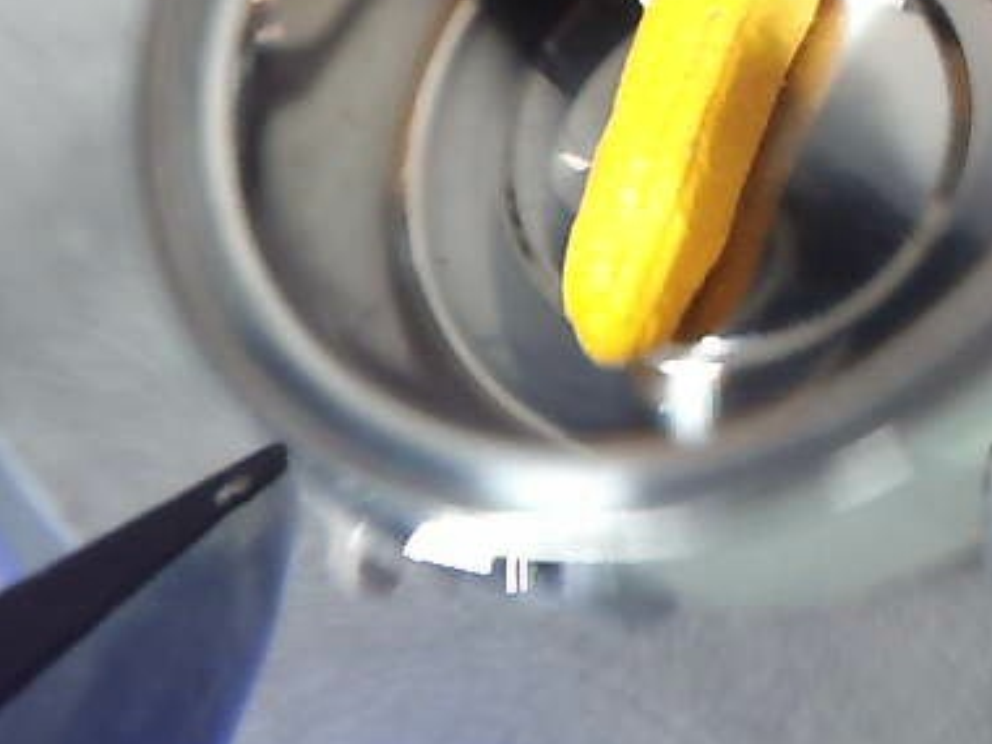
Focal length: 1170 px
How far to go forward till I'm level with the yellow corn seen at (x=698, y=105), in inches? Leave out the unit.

6.6

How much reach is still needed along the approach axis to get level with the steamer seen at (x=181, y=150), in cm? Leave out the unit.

13.7

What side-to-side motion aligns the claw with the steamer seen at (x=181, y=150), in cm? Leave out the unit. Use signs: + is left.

10.2

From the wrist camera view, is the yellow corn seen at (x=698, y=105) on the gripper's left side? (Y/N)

N

